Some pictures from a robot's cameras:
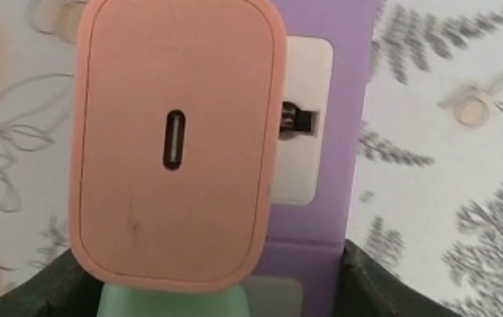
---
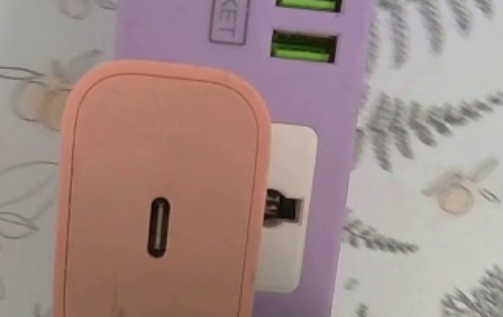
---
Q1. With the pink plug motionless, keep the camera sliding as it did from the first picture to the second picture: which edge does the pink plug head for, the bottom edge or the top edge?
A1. the bottom edge

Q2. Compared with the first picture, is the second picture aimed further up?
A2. yes

